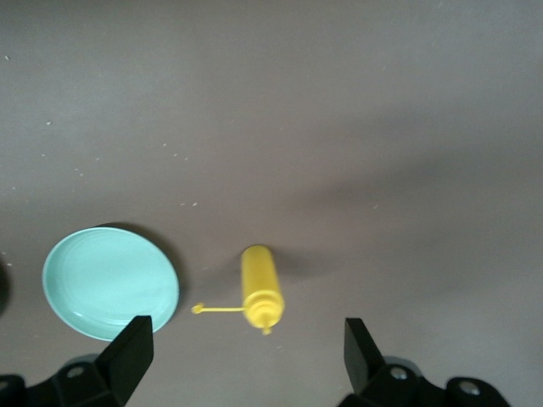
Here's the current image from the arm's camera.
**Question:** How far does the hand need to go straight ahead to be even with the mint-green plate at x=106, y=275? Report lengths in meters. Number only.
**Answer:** 0.343

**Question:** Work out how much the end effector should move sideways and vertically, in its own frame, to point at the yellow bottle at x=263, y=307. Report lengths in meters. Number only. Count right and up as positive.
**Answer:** [0.001, -0.083]

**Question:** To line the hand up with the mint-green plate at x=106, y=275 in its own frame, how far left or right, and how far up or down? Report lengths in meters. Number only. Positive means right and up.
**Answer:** [-0.248, -0.092]

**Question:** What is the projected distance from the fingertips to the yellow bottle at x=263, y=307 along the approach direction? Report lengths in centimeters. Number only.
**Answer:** 20.6

